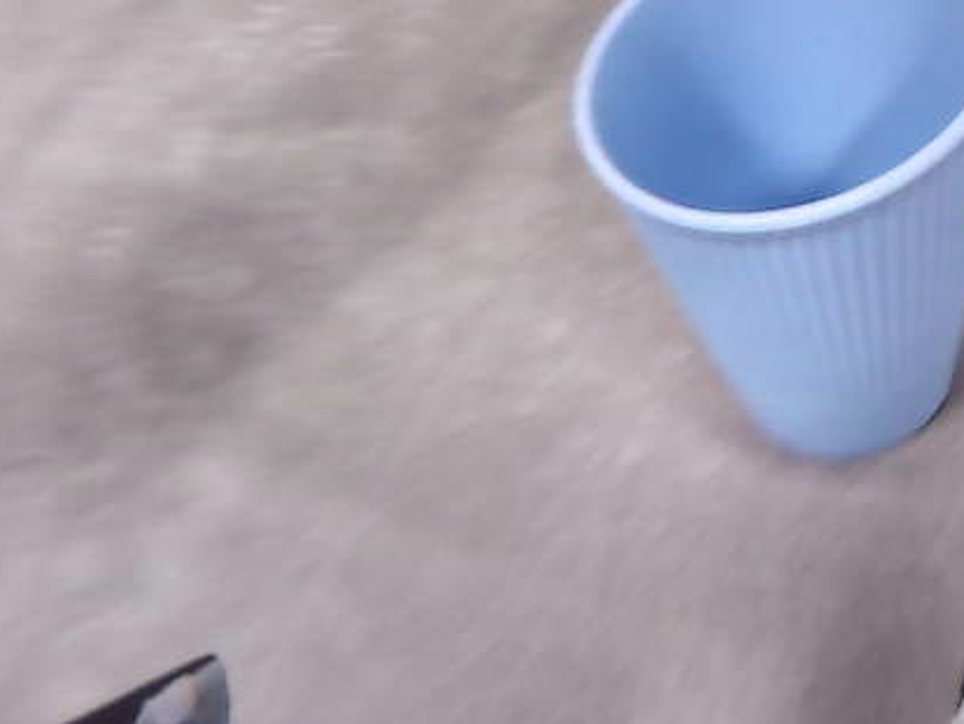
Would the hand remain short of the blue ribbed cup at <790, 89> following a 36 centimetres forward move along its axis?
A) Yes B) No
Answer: B
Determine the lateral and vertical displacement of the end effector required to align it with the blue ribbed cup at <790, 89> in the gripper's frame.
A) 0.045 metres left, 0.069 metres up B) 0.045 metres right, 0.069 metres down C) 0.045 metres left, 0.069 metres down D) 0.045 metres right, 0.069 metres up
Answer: D
